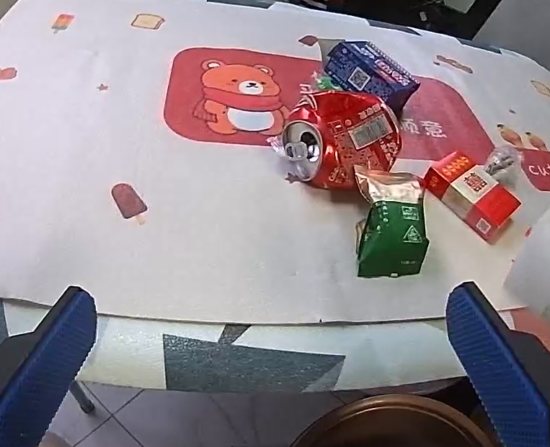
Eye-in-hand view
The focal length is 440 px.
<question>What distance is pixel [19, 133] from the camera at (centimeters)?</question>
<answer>35.1 cm</answer>
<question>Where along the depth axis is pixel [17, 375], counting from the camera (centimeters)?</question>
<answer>7.4 cm</answer>
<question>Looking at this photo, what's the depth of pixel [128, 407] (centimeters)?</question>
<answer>67.8 cm</answer>
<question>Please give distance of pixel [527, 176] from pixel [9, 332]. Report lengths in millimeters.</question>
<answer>527 mm</answer>
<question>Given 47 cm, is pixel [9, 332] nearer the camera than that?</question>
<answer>yes</answer>
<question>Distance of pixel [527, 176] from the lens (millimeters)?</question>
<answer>459 mm</answer>
